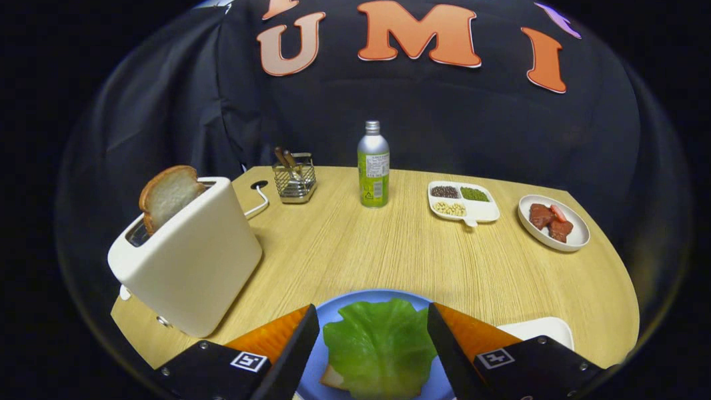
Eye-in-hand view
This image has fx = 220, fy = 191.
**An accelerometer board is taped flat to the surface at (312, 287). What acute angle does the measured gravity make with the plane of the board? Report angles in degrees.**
90

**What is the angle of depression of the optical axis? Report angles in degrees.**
34

